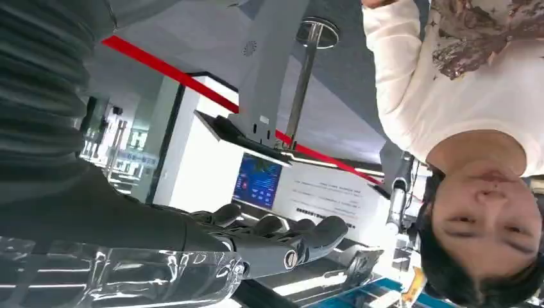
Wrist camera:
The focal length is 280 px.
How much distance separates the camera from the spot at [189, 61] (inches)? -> ~125.3 in
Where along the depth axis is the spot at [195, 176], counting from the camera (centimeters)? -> ~349.8 cm
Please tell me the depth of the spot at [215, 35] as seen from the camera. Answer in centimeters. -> ~245.0 cm
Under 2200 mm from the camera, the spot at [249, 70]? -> yep
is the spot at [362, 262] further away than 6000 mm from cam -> nope
